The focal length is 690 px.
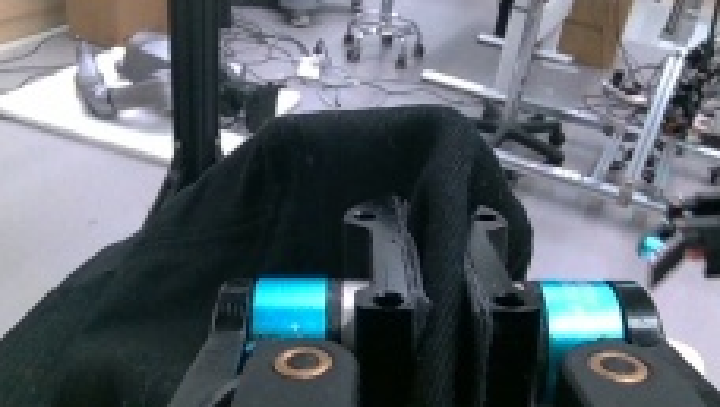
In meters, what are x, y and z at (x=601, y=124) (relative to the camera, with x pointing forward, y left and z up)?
(2.629, -0.920, 0.299)

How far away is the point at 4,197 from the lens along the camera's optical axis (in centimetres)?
191.7

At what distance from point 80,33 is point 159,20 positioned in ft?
1.103

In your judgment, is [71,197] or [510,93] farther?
[510,93]

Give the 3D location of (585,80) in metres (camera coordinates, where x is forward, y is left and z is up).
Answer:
(3.267, -1.067, 0.580)

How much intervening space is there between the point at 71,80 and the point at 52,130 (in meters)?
0.365

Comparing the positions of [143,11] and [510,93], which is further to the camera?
[143,11]

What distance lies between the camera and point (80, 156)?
2150 millimetres

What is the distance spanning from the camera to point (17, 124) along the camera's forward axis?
2283 mm

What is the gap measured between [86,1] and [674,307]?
97.31 inches

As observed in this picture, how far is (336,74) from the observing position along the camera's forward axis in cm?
298.2

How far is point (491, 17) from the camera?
403.2 cm

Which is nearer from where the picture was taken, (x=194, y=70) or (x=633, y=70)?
(x=194, y=70)

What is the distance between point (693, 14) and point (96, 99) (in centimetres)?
190.2

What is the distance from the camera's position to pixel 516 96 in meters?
2.490

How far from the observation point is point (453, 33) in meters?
3.681

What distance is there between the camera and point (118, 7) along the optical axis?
2777 millimetres

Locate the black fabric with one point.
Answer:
[317,190]
